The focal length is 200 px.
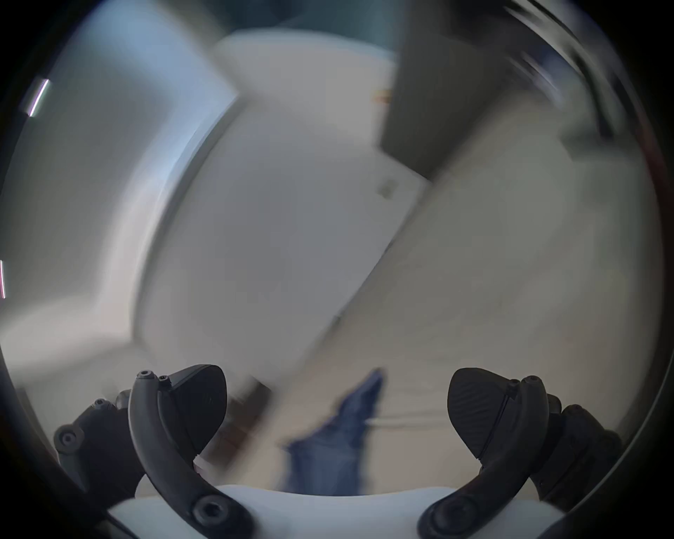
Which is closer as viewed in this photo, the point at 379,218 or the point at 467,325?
the point at 467,325

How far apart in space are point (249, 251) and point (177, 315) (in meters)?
1.06

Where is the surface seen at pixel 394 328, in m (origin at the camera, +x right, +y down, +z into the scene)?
(0.162, 0.167, 0.544)

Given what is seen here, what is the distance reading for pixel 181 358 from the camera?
155.5 centimetres

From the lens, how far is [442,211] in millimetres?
761

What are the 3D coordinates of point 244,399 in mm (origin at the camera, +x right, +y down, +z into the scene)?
(-744, 1038, 1272)

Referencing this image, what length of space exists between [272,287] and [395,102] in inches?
58.42

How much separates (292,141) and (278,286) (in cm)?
120.2

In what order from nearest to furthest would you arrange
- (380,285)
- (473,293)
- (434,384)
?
(434,384), (473,293), (380,285)

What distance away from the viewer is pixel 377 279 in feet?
3.64

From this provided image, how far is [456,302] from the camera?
0.36 meters

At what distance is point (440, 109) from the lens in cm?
66.4

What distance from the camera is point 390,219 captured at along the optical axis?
56.64 inches

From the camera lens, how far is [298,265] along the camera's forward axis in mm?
1477

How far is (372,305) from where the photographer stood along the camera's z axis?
2.906ft

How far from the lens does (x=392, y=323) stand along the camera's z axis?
0.58 metres

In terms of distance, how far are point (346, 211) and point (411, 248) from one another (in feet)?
2.28

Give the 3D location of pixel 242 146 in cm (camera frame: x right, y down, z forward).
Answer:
(-84.4, -110.2, 142.6)

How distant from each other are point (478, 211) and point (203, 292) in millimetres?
1920

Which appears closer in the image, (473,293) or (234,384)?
(473,293)

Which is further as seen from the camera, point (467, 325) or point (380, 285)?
point (380, 285)

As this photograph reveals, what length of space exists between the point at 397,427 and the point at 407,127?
134.0 centimetres

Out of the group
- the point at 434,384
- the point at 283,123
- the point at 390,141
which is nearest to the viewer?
the point at 434,384
